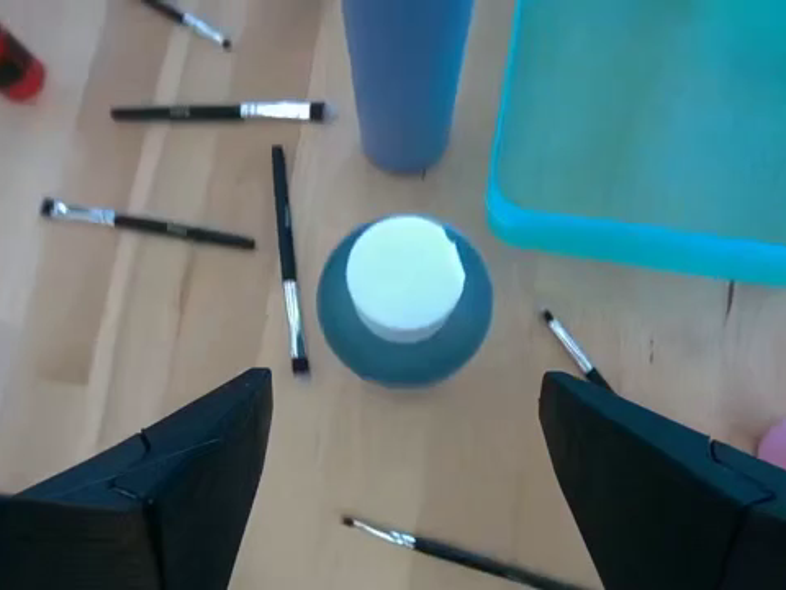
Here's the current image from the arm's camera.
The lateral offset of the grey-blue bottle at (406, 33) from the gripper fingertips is 0.7 cm to the right.
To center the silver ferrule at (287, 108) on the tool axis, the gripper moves 5.1 cm to the left and 5.5 cm up.
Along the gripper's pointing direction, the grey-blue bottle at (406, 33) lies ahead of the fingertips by 10.8 cm.
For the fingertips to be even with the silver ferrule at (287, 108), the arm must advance 23.1 cm.
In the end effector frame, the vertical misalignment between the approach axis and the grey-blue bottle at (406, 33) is 8.0 cm up.
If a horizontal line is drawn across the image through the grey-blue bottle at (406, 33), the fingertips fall below it.
